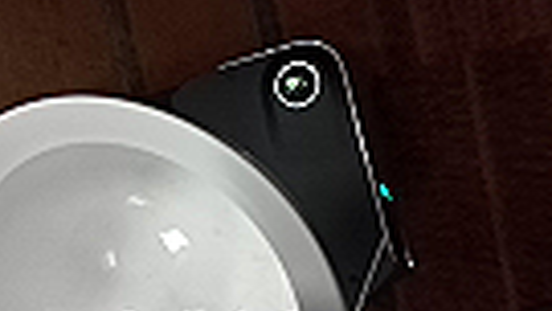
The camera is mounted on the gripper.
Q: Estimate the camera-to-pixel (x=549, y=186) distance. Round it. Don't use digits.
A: Sixty-one centimetres
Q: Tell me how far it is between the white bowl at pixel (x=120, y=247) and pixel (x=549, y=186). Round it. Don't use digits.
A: Sixty-eight centimetres
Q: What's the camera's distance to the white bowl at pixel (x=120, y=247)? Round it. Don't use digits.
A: Sixteen centimetres
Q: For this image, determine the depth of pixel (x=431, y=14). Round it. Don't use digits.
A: Sixty-six centimetres
